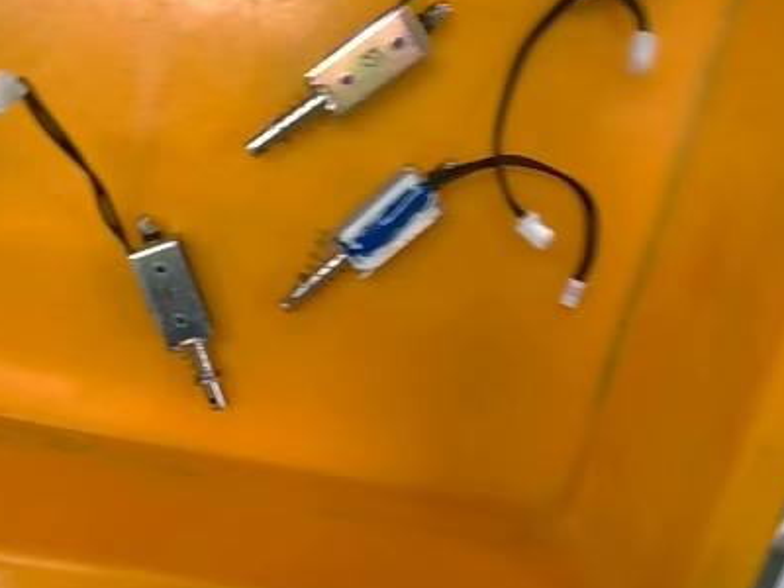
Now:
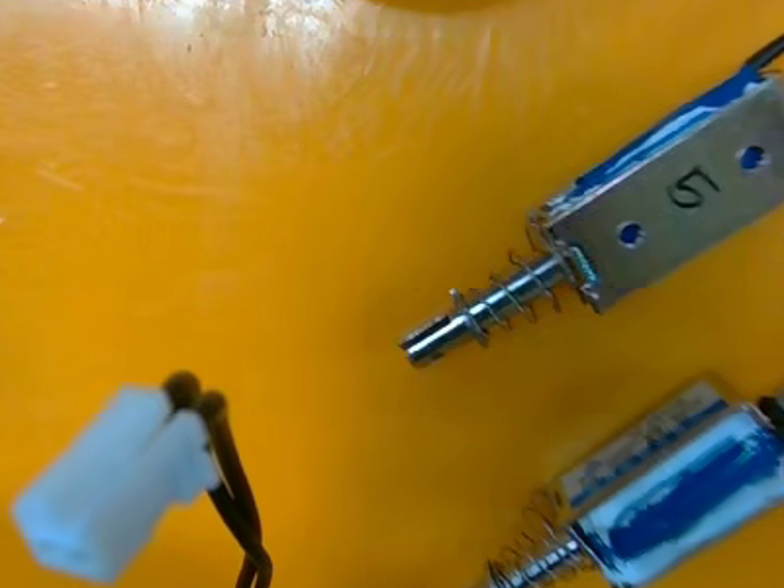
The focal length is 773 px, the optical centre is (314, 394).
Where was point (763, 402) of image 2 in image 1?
[428, 175]
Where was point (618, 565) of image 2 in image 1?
[362, 260]
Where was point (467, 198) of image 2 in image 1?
[279, 71]
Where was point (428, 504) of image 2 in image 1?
[267, 243]
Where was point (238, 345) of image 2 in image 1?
[161, 152]
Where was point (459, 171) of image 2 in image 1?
[274, 57]
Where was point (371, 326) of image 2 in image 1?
[232, 140]
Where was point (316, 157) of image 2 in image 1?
[200, 48]
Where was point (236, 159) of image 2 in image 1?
[159, 49]
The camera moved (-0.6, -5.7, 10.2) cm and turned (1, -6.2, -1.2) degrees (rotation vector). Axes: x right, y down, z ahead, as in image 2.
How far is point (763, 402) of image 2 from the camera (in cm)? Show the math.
Match in image 1: (428, 175)
Lens distortion: small
Corrected for the turn = (428, 175) rotated by (-1, 6.2, 1.2) degrees = (519, 188)
Parallax in x = 519 − 763 = -244 px
Pixels from centre = 519 − 314 = 205 px
Depth = (focal length × move right − pixels from centre × move ahead) / parallax = (773 × (-0.6) − 205 × 10.2) / (-244) = (-463.8 − 2091) / (-244) = -2554.8 / (-244) = 10.5 cm
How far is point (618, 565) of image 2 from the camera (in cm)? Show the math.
Match in image 1: (362, 260)
Lens distortion: small
Corrected for the turn = (362, 260) rotated by (-1, 6.2, 1.2) degrees = (449, 274)
Parallax in y = 274 − 565 = -291 px
Pixels from centre = 274 − 394 = -120 px
Depth = (focal length × move down − pixels from centre × move ahead) / parallax = (773 × (-5.7) − (-120) × 10.2) / (-291) = (-4406.1 − (-1224)) / (-291) = -3182.1 / (-291) = 10.9 cm
